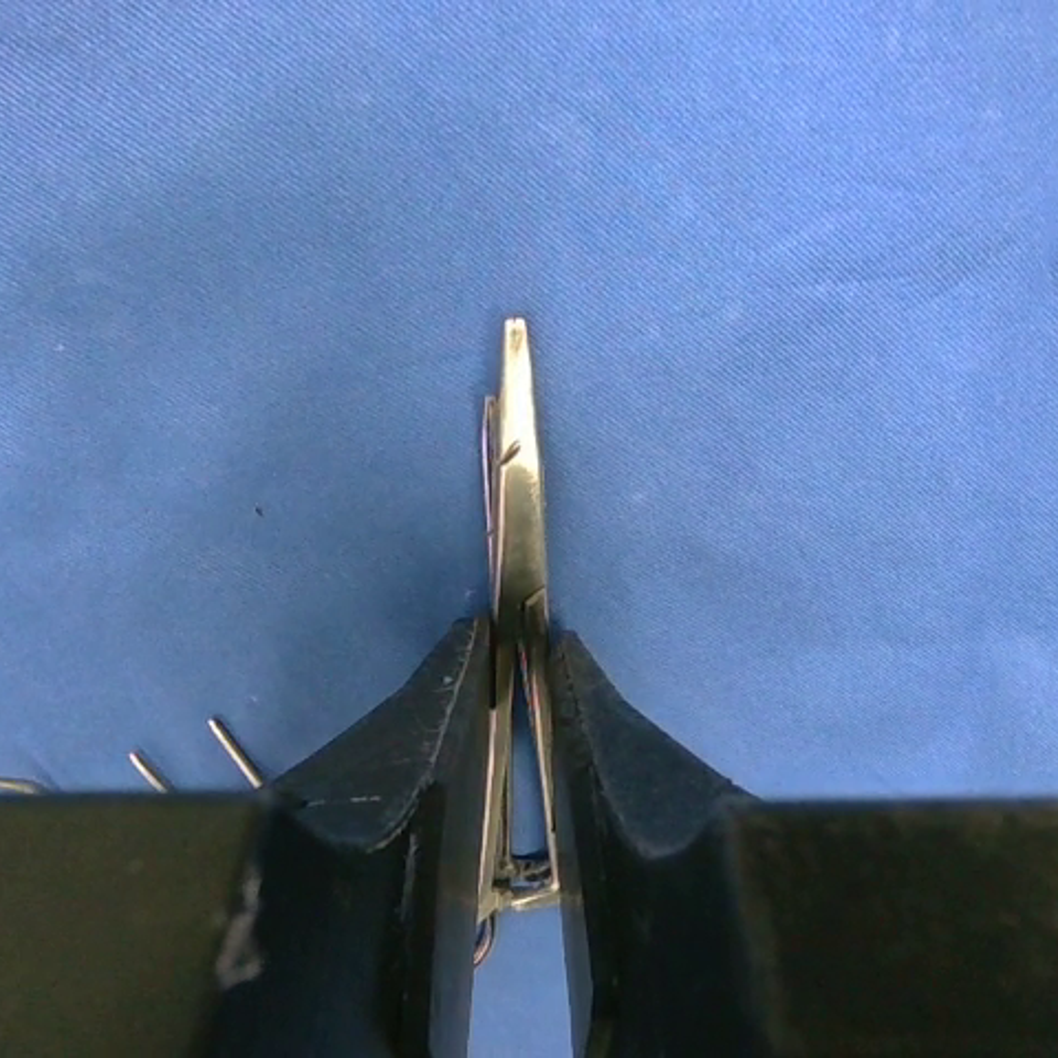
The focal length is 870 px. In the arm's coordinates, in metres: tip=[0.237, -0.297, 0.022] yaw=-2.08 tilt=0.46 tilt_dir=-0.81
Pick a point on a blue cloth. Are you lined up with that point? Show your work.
Blue cloth: pixel (880, 285)
Where the gripper would land: (517, 644)
Error right in the picture ≈ 0.054 m
Error up in the picture ≈ 0.059 m
Picture right, in the arm's axes = (cos(yaw), sin(yaw)) = (cos(-2.08), sin(-2.08)) = (-0.487, -0.873)
Picture up, in the arm's axes = (-sin(yaw), cos(yaw)) = (0.873, -0.487)
Move = error right × picture right + error up × picture up = 0.054 × (-0.487, -0.873) + 0.059 × (0.873, -0.487) = (0.025, -0.076) m
Goal = tip + move = (0.237, -0.297) + (0.025, -0.076) = (0.262, -0.373) m
Length of the move = √(0.025² + (-0.076)²) = 0.080 m
Lined up (within 0.02 m)? 0.080 ≥ 0.02, so no
